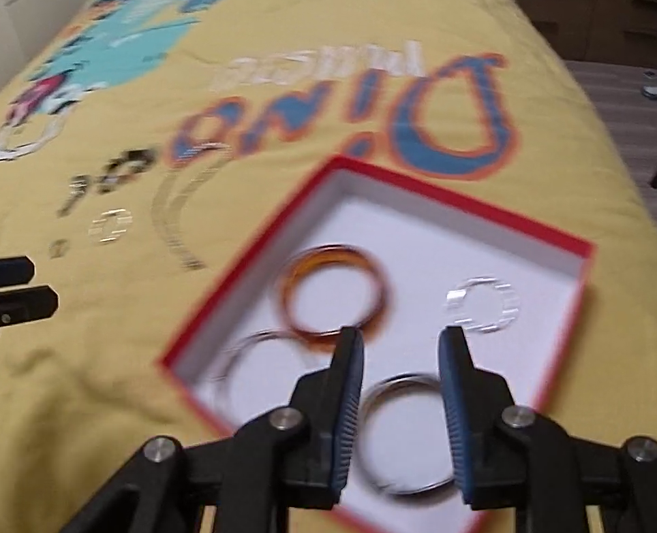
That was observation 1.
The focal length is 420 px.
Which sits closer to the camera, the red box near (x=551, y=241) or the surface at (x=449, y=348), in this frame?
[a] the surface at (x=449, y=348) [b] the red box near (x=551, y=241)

[a] the surface at (x=449, y=348)

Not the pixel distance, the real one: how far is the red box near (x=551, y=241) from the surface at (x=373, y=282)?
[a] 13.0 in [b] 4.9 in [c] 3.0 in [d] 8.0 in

[b] 4.9 in

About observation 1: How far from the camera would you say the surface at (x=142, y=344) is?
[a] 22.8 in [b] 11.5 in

[b] 11.5 in

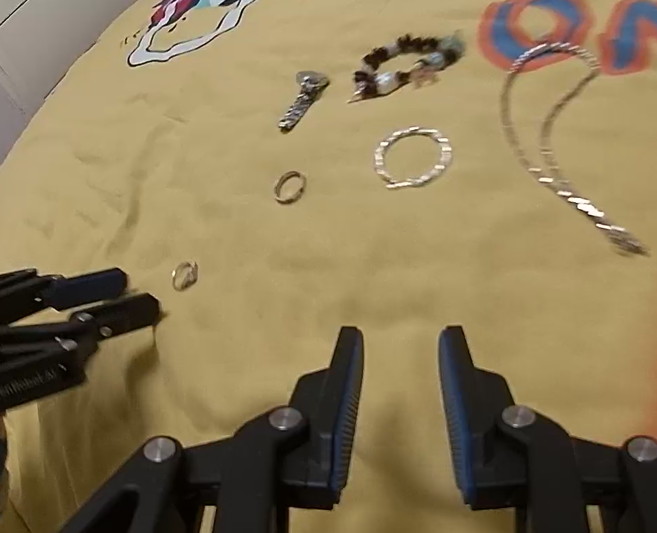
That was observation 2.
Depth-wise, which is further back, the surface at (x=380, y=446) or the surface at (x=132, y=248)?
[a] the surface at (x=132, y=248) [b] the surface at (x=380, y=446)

[a] the surface at (x=132, y=248)

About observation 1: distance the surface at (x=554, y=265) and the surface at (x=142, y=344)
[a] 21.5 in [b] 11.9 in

[b] 11.9 in

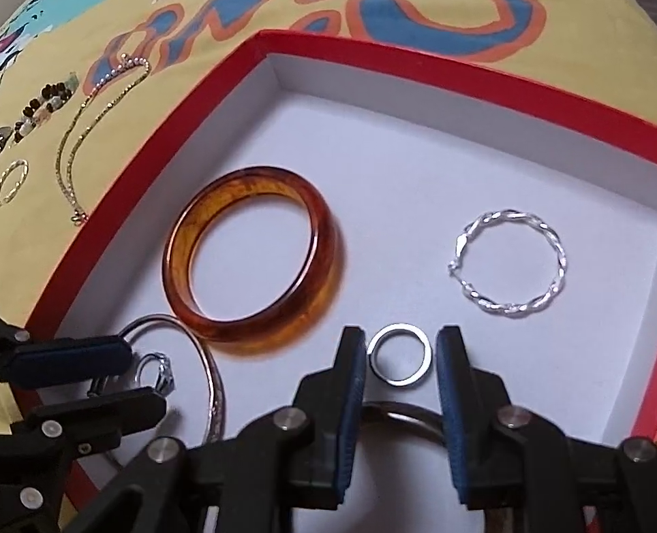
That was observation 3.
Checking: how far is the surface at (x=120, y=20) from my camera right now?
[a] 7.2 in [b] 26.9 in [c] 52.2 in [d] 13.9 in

[d] 13.9 in

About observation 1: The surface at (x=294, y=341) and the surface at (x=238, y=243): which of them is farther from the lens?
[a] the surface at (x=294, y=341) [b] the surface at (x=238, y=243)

[b] the surface at (x=238, y=243)

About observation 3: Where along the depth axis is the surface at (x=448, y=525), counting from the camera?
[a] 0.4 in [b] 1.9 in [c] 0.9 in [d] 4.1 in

[d] 4.1 in

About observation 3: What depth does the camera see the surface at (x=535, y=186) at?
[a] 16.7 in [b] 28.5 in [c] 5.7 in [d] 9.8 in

[c] 5.7 in

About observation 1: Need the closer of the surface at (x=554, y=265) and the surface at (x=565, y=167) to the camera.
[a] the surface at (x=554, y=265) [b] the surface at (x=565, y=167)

[a] the surface at (x=554, y=265)

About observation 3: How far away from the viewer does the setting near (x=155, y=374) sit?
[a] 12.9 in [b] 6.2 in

[b] 6.2 in

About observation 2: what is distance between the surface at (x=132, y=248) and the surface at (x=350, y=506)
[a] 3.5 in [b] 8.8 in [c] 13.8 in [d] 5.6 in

[b] 8.8 in

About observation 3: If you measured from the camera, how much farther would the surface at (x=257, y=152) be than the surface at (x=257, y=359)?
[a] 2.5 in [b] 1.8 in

[b] 1.8 in

